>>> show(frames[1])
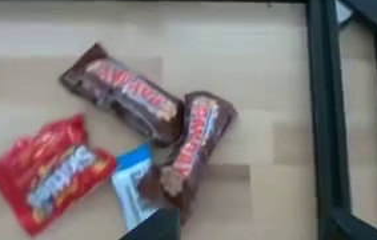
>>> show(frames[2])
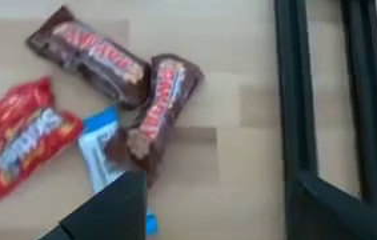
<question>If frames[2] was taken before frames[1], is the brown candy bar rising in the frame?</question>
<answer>no</answer>
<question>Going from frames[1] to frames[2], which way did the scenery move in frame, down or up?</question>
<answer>up</answer>
